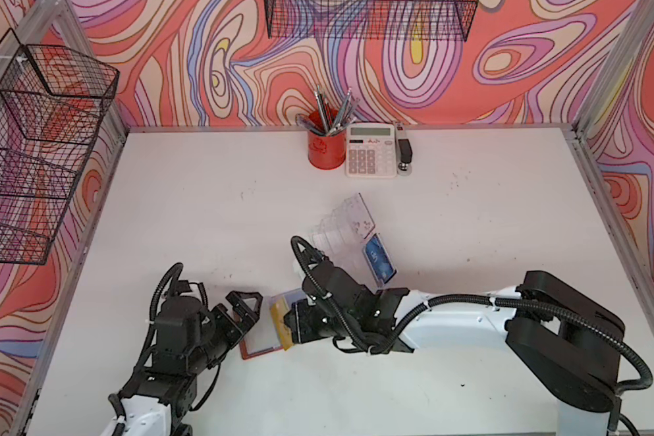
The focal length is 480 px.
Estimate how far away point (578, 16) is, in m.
1.056
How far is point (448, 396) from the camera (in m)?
0.827
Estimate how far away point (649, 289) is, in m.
1.009
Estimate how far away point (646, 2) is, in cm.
100.7
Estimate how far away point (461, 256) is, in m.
1.004
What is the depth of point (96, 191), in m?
1.163
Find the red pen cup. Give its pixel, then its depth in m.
(326, 135), 1.077 m
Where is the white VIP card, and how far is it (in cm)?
(355, 204), 96.8 cm
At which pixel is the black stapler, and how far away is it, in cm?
(406, 152), 113.1 cm
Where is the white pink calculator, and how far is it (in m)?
(371, 149), 1.176 m
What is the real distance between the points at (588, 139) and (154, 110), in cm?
114.0
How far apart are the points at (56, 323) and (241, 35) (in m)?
0.706
